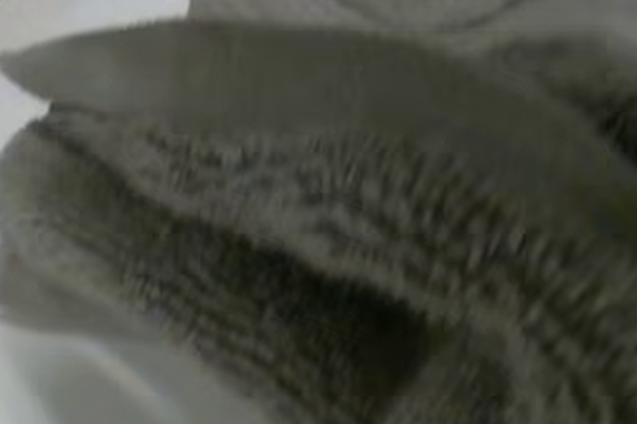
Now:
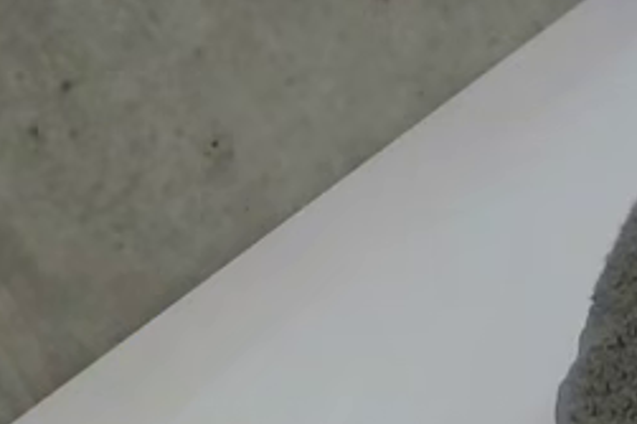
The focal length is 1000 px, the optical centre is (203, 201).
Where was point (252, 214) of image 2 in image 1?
out of view
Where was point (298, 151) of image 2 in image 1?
out of view
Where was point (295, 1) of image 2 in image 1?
out of view
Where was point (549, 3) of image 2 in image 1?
out of view
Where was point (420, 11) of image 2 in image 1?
out of view
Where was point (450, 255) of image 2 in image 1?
out of view
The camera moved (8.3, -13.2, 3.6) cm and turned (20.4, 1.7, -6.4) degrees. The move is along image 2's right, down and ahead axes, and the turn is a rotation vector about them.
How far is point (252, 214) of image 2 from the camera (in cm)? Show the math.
Same point in image 1: out of view, so can't triangulate
Depth by eye ≈ 73.9 cm
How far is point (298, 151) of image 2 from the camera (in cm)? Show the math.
Same point in image 1: out of view, so can't triangulate
Depth by eye ≈ 76.1 cm
